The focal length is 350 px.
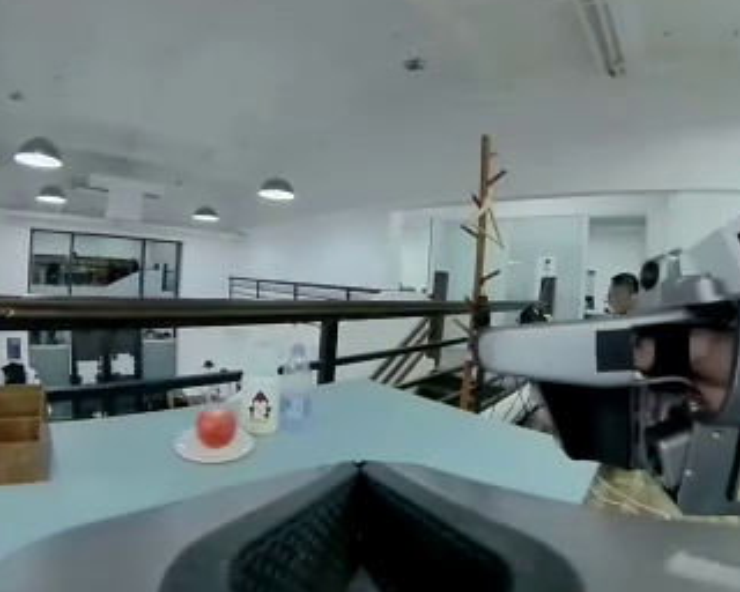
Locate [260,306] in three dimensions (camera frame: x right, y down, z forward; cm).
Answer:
(-33.8, 3.2, 104.3)

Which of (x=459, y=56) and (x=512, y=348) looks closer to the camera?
(x=512, y=348)

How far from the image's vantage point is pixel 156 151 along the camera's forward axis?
4788mm

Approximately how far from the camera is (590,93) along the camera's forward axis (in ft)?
10.118

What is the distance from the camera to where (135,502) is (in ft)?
1.352

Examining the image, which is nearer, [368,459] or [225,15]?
[368,459]

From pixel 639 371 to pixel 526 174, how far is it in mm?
4118

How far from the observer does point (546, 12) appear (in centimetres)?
243.7

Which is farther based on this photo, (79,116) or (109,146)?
(109,146)

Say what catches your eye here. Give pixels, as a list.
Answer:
- wooden coat stand (482, 234)

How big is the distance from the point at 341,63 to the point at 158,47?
2.035 metres

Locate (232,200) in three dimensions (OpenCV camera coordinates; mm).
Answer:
(-2522, -1768, 6017)

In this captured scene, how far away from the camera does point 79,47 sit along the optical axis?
2.520m

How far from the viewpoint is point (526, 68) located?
331.5 centimetres

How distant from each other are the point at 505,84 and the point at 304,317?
3.990 metres

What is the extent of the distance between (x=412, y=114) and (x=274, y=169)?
2.680 metres

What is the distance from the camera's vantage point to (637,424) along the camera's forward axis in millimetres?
166

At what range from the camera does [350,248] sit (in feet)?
17.555
